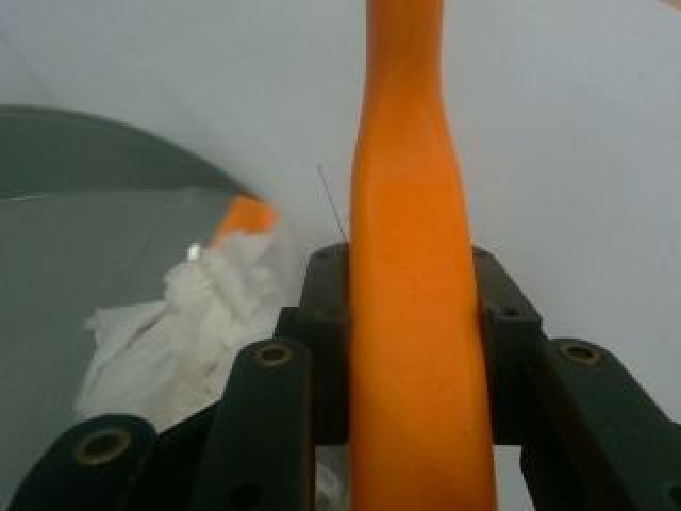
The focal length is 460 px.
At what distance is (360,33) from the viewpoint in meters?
0.244

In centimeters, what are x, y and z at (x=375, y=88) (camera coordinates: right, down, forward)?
(0.8, -3.7, 10.1)

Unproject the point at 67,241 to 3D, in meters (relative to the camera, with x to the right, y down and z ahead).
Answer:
(-0.106, -0.005, 0.181)

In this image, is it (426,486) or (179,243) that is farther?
(179,243)

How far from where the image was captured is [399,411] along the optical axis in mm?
74

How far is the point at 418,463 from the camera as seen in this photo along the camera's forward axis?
0.071m

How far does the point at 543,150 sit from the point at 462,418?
16.1 centimetres

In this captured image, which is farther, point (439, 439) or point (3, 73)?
point (3, 73)

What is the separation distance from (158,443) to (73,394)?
4.30 inches

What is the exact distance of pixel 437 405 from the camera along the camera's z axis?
74 millimetres

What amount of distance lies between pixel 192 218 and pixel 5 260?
0.230ft

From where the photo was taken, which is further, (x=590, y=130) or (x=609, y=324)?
(x=590, y=130)

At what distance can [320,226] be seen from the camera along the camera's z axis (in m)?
0.182

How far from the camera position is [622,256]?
17.1 cm

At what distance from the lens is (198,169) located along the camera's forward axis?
19.8cm

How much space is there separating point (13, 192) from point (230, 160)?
0.294 ft

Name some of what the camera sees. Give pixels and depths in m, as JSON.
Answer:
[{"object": "brush handle", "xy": [411, 318], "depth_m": 0.081}]

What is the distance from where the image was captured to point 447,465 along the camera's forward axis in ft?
0.231
